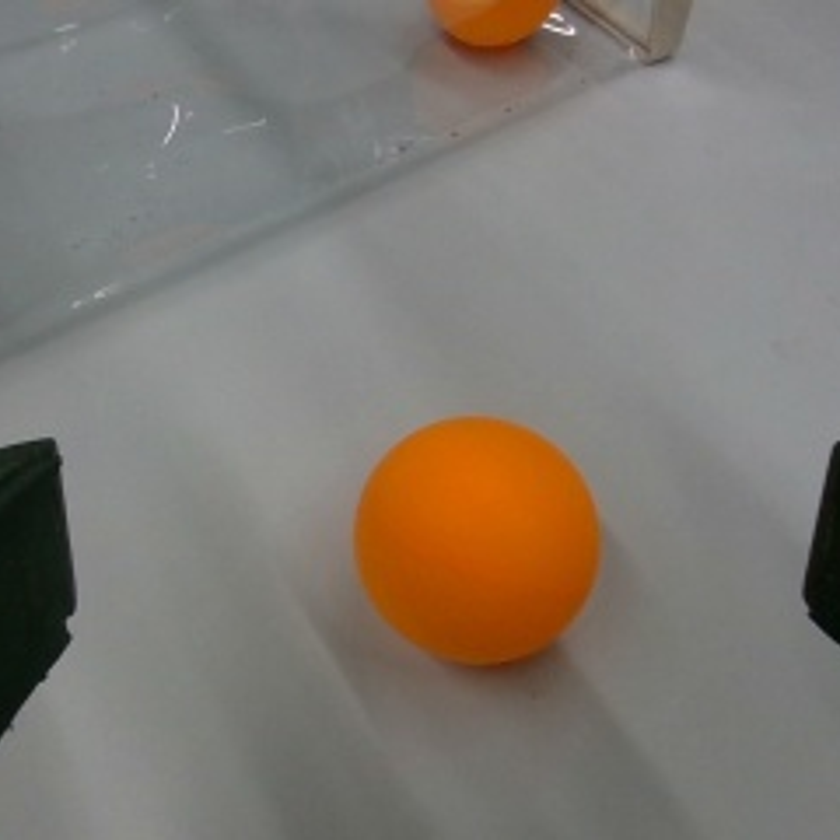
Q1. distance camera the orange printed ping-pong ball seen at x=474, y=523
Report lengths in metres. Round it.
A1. 0.11 m.

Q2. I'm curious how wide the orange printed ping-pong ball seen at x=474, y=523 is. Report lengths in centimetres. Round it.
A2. 4 cm.

